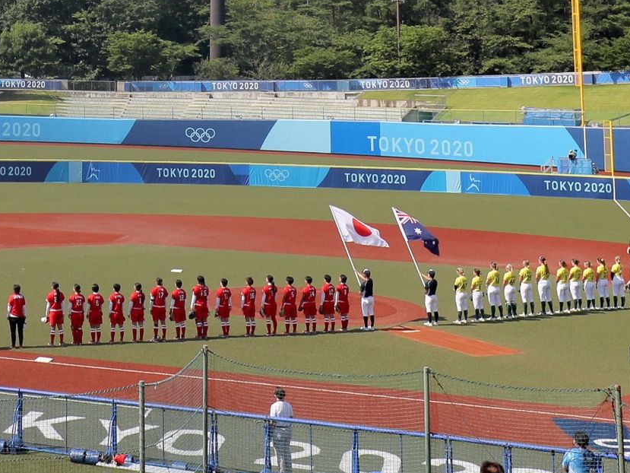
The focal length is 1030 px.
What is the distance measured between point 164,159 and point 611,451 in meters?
42.9

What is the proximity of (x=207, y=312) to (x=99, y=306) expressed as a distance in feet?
7.64

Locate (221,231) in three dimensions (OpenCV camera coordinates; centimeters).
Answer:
(-331, -17, 3654)

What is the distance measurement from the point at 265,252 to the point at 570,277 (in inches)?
424

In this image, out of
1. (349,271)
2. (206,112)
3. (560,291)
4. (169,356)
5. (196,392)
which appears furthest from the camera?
(206,112)

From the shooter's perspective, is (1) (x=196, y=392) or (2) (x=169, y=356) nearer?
(1) (x=196, y=392)

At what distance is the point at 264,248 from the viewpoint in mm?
33552

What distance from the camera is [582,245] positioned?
33.8m

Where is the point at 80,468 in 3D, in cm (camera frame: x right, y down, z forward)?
(-320, 315, 1406)

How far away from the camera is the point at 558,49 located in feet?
260

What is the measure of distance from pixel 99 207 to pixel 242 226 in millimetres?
7175

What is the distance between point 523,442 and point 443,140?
40.5 meters

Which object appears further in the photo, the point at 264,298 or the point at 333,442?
the point at 264,298

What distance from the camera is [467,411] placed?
670 inches

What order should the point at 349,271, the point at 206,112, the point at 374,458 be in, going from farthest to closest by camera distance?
the point at 206,112
the point at 349,271
the point at 374,458

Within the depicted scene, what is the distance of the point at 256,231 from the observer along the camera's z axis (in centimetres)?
3647

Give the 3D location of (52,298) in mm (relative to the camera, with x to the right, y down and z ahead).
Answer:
(-5614, 1327, 22145)

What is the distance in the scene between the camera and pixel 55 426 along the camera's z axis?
15121 mm

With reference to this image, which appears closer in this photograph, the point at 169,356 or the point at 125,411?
the point at 125,411

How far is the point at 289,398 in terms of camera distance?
17755 millimetres

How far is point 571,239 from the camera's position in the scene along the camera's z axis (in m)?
34.9

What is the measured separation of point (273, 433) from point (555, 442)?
464 cm

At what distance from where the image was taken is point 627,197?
42439 mm
